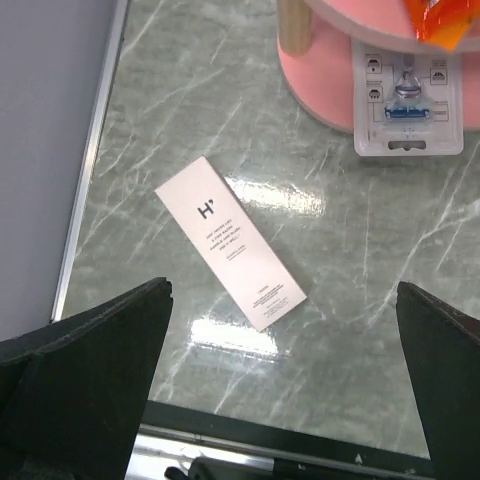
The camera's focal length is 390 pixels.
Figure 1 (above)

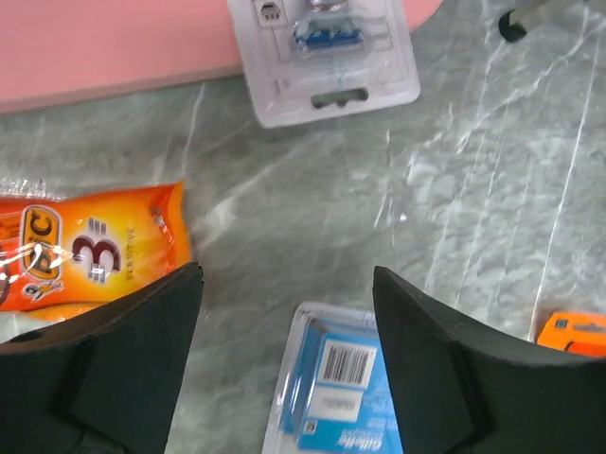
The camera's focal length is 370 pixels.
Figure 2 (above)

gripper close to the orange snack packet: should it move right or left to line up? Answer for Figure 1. Right
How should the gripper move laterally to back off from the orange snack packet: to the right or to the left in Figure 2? Right
